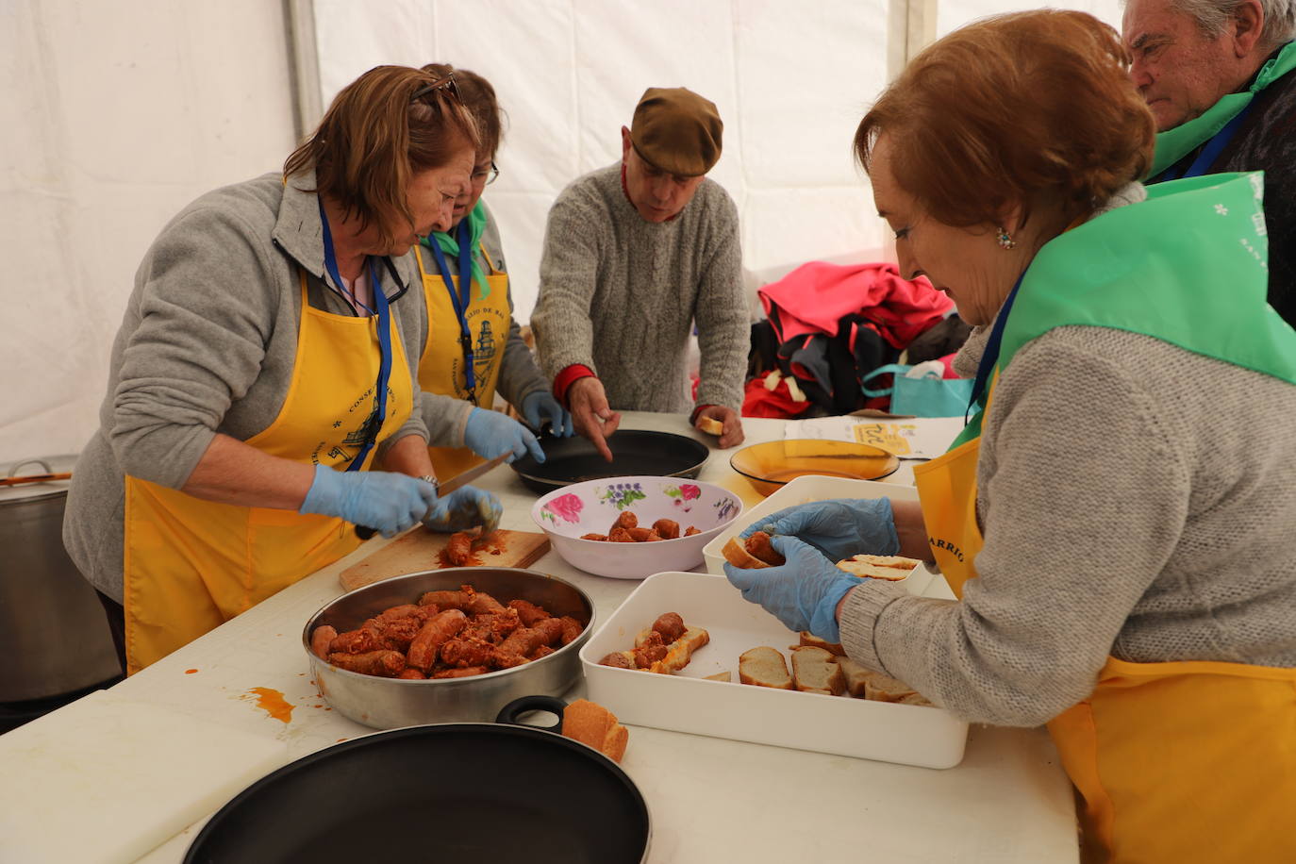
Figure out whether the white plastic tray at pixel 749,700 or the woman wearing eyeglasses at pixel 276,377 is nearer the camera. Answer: The white plastic tray
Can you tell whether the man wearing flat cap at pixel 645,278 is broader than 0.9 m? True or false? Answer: False
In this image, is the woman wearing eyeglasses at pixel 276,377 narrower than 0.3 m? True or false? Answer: False
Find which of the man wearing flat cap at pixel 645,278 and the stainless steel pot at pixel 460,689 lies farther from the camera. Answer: The man wearing flat cap
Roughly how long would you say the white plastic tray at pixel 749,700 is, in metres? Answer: 0.36 m
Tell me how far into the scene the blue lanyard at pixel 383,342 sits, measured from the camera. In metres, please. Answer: 1.59 m
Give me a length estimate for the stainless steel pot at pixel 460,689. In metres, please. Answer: 0.27 m
